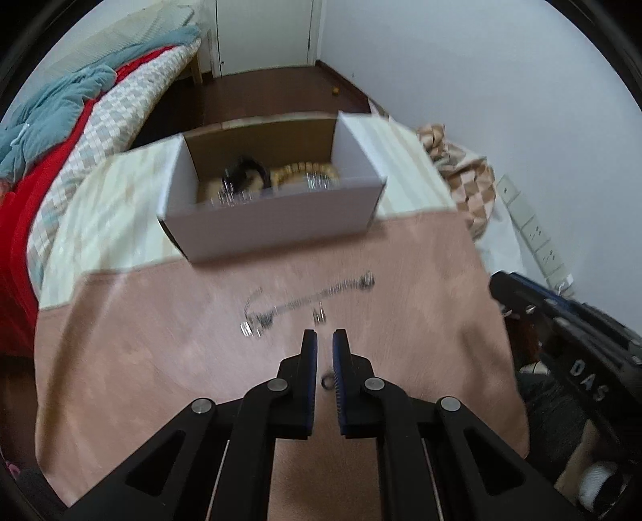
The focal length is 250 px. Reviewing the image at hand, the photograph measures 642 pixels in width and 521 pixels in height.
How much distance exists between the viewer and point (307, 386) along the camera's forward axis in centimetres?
7.6

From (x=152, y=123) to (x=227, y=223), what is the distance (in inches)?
65.07

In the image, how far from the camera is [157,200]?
0.757 feet

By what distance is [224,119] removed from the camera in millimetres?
1109

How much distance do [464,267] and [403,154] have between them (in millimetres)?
186

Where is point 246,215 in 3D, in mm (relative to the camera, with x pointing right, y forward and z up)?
(-58, 177, 43)

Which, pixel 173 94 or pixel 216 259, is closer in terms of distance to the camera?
pixel 216 259

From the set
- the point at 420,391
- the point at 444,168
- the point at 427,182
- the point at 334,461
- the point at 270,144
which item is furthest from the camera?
the point at 444,168

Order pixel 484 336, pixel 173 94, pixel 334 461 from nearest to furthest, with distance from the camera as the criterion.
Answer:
pixel 334 461 < pixel 484 336 < pixel 173 94

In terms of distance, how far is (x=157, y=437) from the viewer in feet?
0.14

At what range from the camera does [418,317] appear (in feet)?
0.68

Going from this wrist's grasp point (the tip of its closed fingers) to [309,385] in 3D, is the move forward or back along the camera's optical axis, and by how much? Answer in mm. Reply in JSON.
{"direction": "back", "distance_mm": 54}

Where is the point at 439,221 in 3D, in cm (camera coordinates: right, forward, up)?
(13.8, 26.6, 6.0)

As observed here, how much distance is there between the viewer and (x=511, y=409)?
0.17m

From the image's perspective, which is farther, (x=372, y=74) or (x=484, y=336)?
(x=372, y=74)

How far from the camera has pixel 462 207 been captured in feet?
2.03

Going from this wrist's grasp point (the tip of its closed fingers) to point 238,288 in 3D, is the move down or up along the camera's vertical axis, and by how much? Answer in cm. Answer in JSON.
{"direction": "up", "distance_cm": 2.1}

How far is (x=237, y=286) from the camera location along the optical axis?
8.07 inches

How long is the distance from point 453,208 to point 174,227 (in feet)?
1.02

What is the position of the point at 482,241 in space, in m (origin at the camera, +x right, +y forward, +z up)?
(0.478, 0.622, 0.093)

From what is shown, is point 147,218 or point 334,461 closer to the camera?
point 334,461

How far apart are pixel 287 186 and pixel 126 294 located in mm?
207

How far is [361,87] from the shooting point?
1.25 m

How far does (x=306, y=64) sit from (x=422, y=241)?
7.791ft

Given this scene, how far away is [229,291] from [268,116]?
1.30 m

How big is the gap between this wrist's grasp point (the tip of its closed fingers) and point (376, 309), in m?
0.09

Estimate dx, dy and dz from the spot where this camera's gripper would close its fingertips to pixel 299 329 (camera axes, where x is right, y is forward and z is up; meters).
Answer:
(-0.018, 0.063, -0.012)
